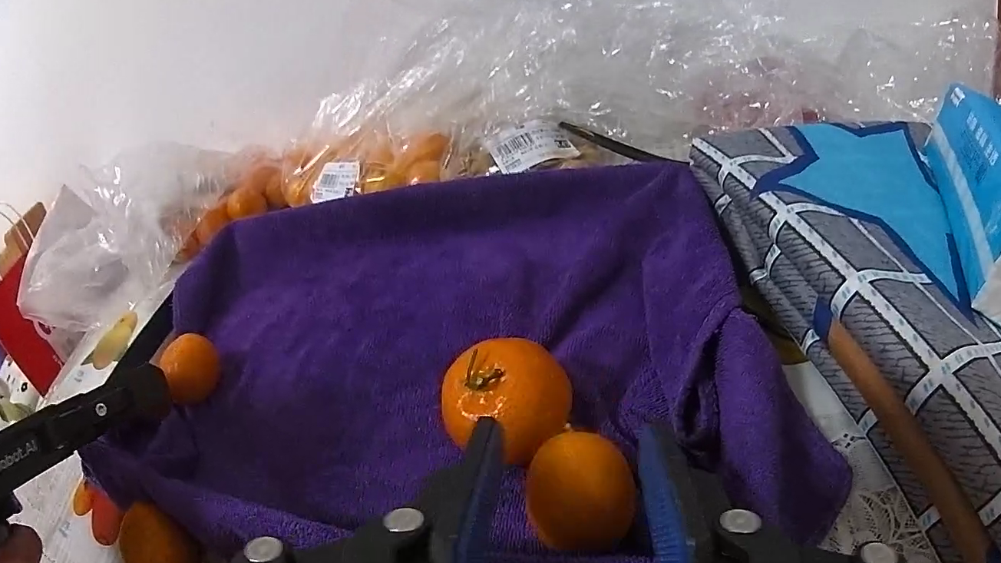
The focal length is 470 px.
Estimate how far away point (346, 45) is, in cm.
35.0
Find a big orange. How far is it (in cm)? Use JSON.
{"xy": [513, 382], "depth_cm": 13.8}
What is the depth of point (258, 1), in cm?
31.4
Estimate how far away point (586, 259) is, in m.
0.222
